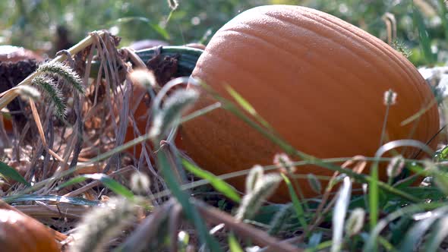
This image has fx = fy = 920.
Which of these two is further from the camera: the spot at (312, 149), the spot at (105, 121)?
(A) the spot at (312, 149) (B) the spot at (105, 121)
(B) the spot at (105, 121)

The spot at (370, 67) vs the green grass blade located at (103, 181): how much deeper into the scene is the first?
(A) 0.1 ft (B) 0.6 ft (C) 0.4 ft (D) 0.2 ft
(B) 0.6 ft

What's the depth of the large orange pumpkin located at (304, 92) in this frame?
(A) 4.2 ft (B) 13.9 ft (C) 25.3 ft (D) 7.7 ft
(A) 4.2 ft

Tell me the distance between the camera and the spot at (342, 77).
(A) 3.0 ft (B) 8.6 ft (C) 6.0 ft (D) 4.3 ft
(D) 4.3 ft

